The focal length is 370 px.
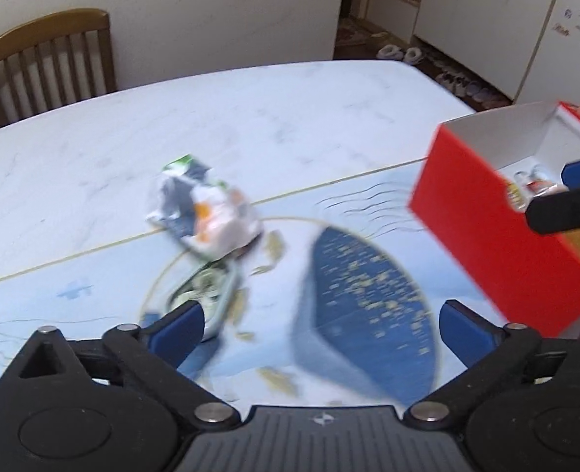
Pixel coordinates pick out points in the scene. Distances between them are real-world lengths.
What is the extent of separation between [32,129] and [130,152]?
0.206m

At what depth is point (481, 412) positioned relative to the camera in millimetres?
55

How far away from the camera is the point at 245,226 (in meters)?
0.305

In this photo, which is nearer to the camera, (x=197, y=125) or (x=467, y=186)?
(x=467, y=186)

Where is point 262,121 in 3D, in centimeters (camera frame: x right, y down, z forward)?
(-3.7, -14.8, 46.1)

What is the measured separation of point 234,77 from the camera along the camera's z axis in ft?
1.754

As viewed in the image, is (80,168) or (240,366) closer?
(240,366)

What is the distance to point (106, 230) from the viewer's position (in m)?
0.336

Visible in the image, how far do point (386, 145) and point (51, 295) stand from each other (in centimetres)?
41.6

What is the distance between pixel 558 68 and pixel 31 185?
2.168 meters

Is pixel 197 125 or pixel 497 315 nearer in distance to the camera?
pixel 497 315

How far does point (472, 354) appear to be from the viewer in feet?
0.341

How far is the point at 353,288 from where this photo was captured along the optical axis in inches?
12.29

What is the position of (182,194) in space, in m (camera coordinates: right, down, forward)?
(-0.092, -0.034, 0.305)

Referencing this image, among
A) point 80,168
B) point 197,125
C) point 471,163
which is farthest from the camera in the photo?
point 197,125

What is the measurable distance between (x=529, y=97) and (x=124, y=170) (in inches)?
83.19

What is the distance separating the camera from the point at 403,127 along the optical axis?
47.5 centimetres

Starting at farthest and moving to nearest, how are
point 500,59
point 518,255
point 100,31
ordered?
point 500,59, point 100,31, point 518,255

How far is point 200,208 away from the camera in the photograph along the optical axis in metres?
0.283

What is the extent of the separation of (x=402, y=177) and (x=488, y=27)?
80.14 inches

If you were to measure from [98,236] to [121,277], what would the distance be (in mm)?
58

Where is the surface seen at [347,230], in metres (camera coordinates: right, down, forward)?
(0.056, -0.005, 0.354)

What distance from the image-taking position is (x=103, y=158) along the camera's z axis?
0.401 m
